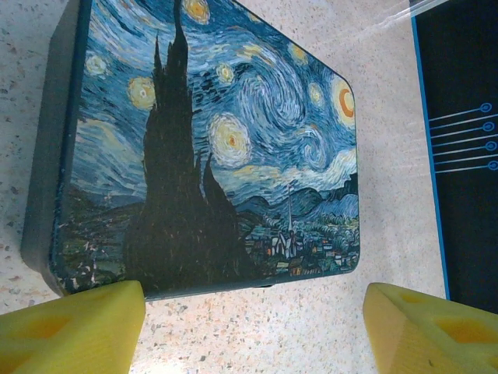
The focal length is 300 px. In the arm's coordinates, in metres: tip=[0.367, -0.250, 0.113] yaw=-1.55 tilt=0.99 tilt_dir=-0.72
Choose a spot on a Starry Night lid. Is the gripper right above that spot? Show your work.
Starry Night lid: pixel (213, 179)
Spot straight below the gripper: (204, 289)
Offset right in the picture ≈ 0.002 m
Offset up in the picture ≈ 0.041 m
Picture right, in the arm's axes = (cos(yaw), sin(yaw)) = (cos(-1.55), sin(-1.55)) = (0.021, -1.000)
Picture up, in the arm's axes = (-sin(yaw), cos(yaw)) = (1.000, 0.021)
Move = offset right × picture right + offset up × picture up = 0.002 × (0.021, -1.000) + 0.041 × (1.000, 0.021) = (0.041, -0.001) m
New position = tip + move = (0.367, -0.250) + (0.041, -0.001) = (0.408, -0.251) m
Distance to move = √(0.041² + (-0.001)²) = 0.041 m
Lined up (within 0.02 m)? 0.041 ≥ 0.02, so no
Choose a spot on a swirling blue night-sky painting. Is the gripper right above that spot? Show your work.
Swirling blue night-sky painting: pixel (274, 130)
Spot straight below the gripper: (204, 289)
Offset right in the picture ≈ 0.036 m
Offset up in the picture ≈ 0.070 m
Picture right, in the arm's axes = (cos(yaw), sin(yaw)) = (cos(-1.55), sin(-1.55)) = (0.021, -1.000)
Picture up, in the arm's axes = (-sin(yaw), cos(yaw)) = (1.000, 0.021)
Move = offset right × picture right + offset up × picture up = 0.036 × (0.021, -1.000) + 0.070 × (1.000, 0.021) = (0.071, -0.035) m
New position = tip + move = (0.367, -0.250) + (0.071, -0.035) = (0.438, -0.285) m
Distance to move = √(0.071² + (-0.035)²) = 0.079 m
Lined up (within 0.02 m)? 0.079 ≥ 0.02, so no
